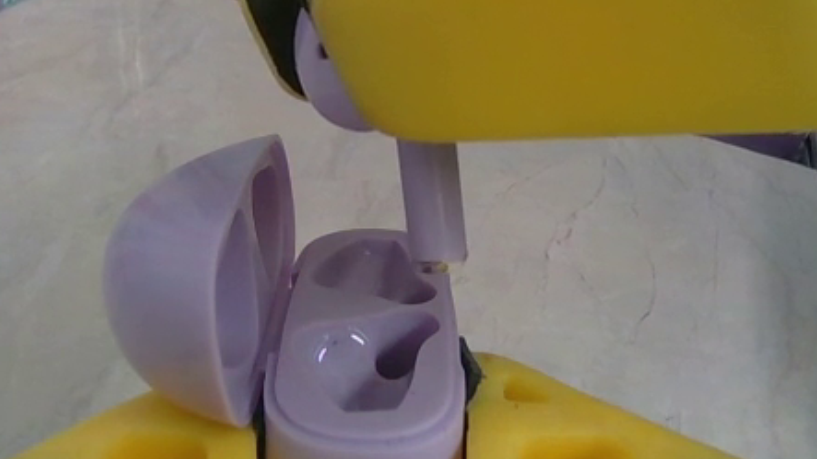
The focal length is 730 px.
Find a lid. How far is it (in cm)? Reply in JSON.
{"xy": [196, 281], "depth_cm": 6.3}
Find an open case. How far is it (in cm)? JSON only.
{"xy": [356, 404], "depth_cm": 7.2}
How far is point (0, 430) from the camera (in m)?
0.332
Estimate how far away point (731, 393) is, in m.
0.390
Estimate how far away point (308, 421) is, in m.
0.065
